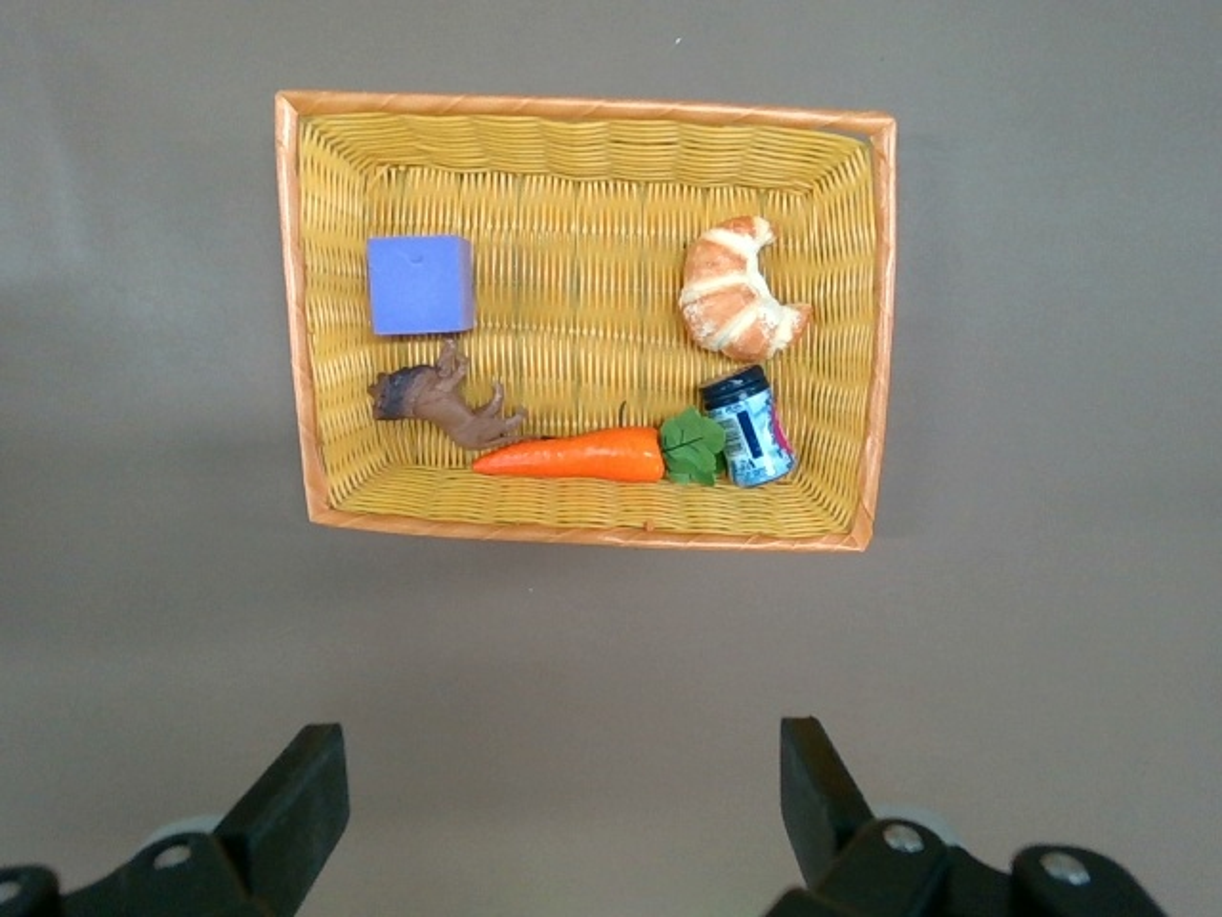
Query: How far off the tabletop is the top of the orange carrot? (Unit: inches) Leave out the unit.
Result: 1.3
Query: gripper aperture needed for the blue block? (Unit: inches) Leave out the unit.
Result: 2.6
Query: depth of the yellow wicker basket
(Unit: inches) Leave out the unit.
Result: 20.9
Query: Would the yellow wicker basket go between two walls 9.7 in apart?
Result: No.
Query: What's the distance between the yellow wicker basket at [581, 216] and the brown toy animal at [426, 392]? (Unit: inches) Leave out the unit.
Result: 6.6
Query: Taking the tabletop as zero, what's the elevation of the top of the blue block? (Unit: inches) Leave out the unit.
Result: 2.4
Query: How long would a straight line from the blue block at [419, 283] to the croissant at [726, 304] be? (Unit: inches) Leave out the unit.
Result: 8.1
